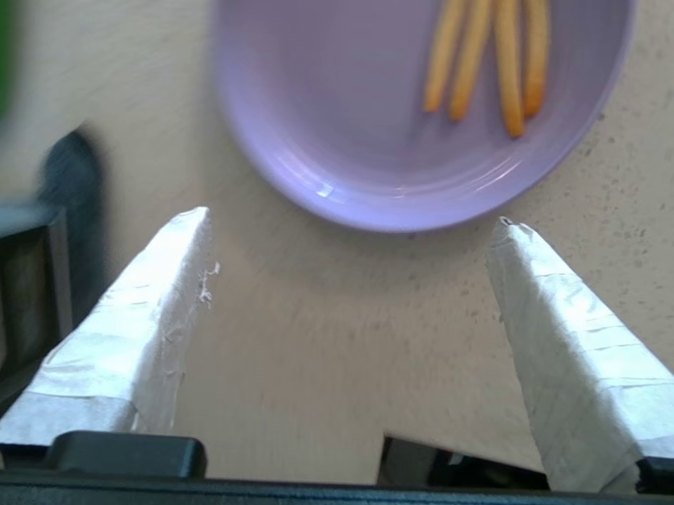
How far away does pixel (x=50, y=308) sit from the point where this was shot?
It's 26.9 cm away.
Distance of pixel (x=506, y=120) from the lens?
That's 24.1 cm.
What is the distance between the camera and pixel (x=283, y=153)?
Looks like 25.8 cm.
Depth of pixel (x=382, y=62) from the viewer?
Depth: 25.0 cm.
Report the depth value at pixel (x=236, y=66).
Estimated at 24.8 cm.
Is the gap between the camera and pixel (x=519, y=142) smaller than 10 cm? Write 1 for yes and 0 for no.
0
